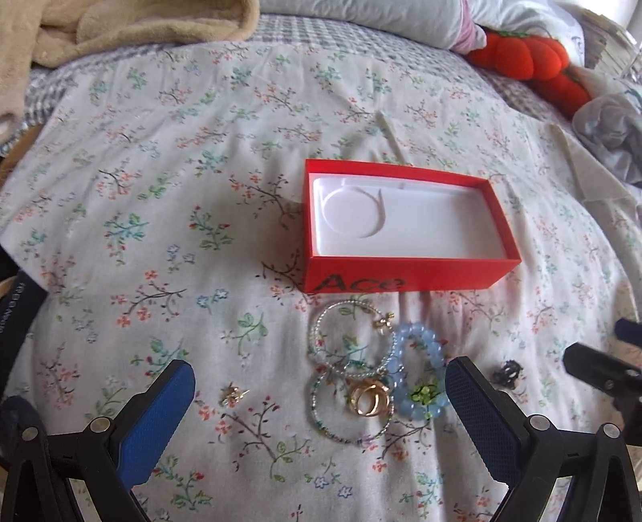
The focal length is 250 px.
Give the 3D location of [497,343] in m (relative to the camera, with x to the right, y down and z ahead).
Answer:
(0.157, 0.066, 0.223)

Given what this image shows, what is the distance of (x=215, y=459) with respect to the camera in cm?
15.5

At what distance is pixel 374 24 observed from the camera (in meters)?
0.520

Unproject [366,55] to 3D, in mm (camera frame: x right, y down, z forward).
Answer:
(76, -362, 394)

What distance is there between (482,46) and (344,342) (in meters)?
0.847

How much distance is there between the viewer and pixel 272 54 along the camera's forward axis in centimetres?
35.3

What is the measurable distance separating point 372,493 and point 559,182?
58.7 centimetres

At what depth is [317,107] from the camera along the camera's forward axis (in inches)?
14.63

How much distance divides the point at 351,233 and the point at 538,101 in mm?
767

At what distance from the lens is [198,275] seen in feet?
0.702

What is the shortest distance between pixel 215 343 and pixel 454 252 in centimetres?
19.7

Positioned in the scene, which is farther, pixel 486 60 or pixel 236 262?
pixel 486 60

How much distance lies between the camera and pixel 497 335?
0.745 feet

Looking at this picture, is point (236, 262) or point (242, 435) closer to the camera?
point (242, 435)

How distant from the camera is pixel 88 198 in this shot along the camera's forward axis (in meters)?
0.225

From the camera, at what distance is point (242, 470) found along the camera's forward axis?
15.4 cm

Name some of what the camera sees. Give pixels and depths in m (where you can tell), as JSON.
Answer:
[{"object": "pearl bracelet", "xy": [321, 344]}, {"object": "small gold earring", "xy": [235, 394], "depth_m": 0.183}, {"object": "blue bead bracelet", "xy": [417, 361]}, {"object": "red open box", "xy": [400, 272], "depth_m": 0.208}, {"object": "green-bead bracelet", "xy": [315, 418]}]

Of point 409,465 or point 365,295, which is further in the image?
point 365,295
